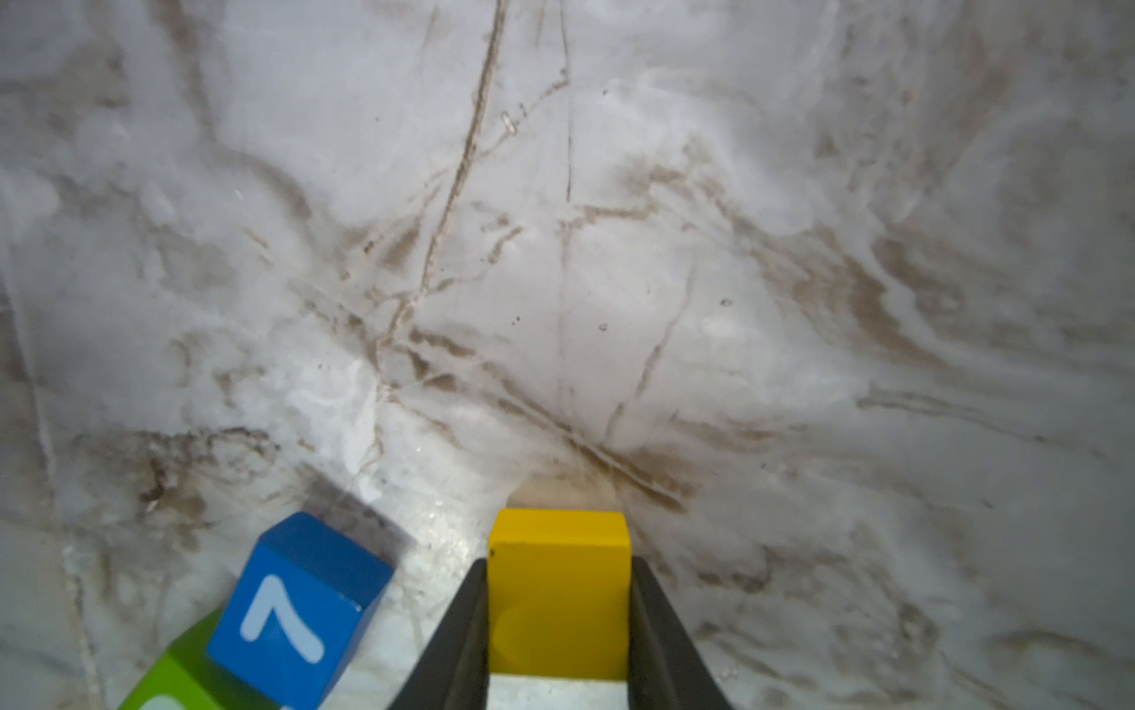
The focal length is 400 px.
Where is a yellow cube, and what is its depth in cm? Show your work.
Position in the image: (557, 553)
Edge pixels: (488, 592), (629, 596)
Size in pixels = √((629 - 488)² + (596 - 592)²) = 141 px
Physical size ≈ 2.9 cm
Depth = focal length × physical size / size in pixels = 400 × 2.9 / 141 = 8.2 cm
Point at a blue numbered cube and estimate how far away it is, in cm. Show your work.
Position in the image: (313, 583)
Edge pixels: (239, 580), (357, 642)
Size in pixels = √((357 - 239)² + (642 - 580)²) = 133 px
Physical size ≈ 3.1 cm
Depth = focal length × physical size / size in pixels = 400 × 3.1 / 133 = 9.3 cm
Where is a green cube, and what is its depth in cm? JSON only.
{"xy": [187, 681], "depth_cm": 9.4}
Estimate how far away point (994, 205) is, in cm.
8.8
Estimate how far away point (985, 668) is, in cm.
9.3
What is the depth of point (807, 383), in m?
0.093
